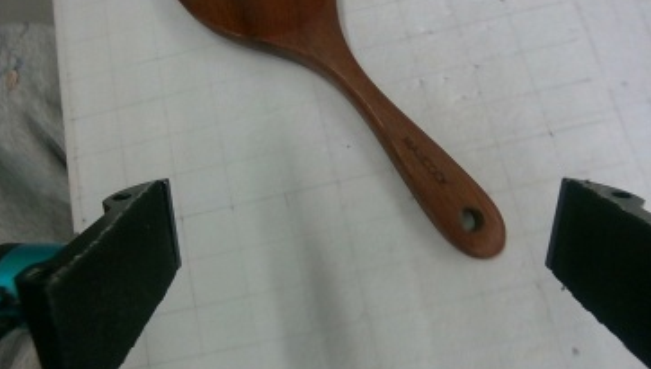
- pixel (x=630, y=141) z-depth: 17 centimeters
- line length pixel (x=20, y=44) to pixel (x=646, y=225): 36 centimeters
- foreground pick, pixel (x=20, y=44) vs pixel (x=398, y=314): pixel (x=398, y=314)
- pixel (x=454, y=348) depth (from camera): 16 centimeters
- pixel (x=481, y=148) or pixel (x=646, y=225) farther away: pixel (x=481, y=148)
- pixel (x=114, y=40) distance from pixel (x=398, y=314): 19 centimeters
